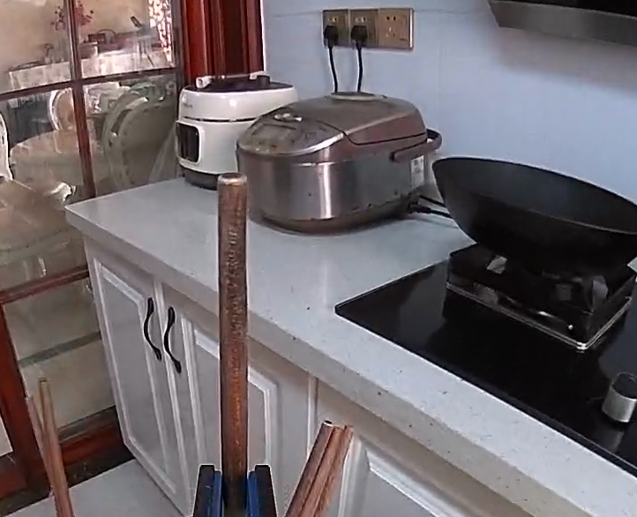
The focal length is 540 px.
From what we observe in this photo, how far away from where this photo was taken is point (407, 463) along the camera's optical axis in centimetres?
55.7

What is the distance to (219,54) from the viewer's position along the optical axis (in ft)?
4.687

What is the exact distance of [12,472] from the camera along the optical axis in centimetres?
134.8

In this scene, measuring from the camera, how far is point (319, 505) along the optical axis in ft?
0.797

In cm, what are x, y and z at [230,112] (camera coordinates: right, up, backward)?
(-17.7, 31.4, -112.0)

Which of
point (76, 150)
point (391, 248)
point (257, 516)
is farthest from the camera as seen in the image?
point (76, 150)

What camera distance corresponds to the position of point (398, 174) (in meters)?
0.940

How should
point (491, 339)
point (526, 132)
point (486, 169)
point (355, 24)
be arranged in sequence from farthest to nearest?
1. point (355, 24)
2. point (526, 132)
3. point (486, 169)
4. point (491, 339)

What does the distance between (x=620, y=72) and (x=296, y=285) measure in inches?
25.86

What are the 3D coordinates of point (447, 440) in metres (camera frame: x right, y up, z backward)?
(0.122, -0.161, -0.467)

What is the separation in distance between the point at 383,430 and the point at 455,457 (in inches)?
4.87

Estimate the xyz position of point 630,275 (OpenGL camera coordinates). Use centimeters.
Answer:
(43.4, -0.5, -66.7)

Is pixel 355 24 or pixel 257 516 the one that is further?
pixel 355 24

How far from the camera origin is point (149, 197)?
1.171 meters

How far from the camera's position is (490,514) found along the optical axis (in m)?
0.476

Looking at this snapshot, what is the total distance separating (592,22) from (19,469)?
5.767 ft

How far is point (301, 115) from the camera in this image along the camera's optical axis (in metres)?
0.903

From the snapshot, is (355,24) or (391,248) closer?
(391,248)

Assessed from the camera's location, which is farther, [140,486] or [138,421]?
[140,486]

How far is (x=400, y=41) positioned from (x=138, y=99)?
0.706 metres

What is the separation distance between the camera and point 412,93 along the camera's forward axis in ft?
3.666

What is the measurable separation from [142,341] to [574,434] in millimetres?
843

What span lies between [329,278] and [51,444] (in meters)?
0.529
